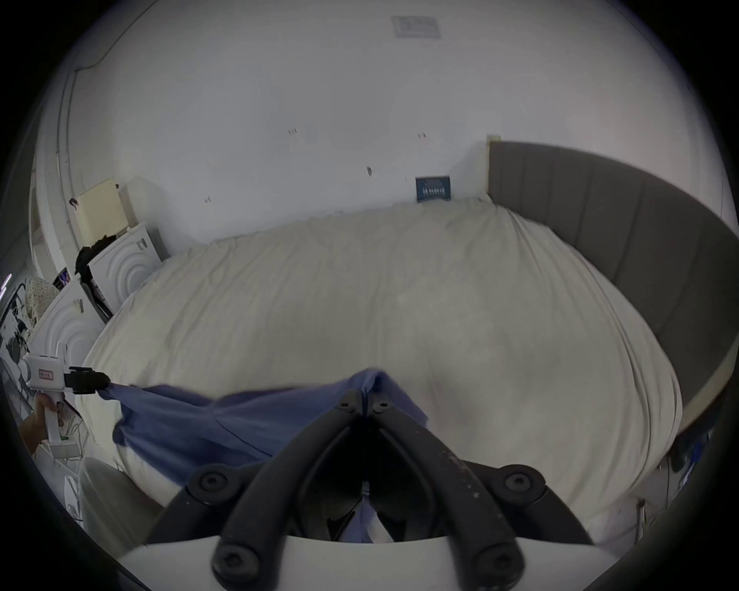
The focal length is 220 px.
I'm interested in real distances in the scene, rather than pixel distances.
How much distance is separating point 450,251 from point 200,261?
1.048 meters

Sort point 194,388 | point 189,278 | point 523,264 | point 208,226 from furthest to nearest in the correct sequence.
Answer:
point 208,226 > point 189,278 > point 523,264 > point 194,388

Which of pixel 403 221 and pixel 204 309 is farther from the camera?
pixel 403 221

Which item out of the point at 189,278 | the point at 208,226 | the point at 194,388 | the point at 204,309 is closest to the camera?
the point at 194,388

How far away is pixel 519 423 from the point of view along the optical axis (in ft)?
0.643

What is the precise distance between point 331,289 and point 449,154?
933 mm

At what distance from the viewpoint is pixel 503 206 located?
743 millimetres

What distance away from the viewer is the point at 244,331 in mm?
403

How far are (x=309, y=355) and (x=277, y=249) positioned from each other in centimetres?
51.2

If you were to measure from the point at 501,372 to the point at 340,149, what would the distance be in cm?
108.1

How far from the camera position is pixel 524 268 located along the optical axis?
40.9cm

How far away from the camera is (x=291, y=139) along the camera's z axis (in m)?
0.852

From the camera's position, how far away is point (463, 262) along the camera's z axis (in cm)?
47.1

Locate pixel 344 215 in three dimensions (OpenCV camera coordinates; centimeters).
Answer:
(-11.8, -37.3, 96.0)

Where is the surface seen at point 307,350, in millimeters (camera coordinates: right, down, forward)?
(-104, 91, 350)

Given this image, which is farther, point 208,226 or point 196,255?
point 208,226

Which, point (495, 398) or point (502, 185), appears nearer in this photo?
point (495, 398)

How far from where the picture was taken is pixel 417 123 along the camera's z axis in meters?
0.806

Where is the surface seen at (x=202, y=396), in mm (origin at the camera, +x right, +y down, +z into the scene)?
(-300, 179, 289)

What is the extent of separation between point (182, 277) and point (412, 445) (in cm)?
104.4

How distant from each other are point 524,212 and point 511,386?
0.659 metres

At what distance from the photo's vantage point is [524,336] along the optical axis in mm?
291

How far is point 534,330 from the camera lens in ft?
0.954
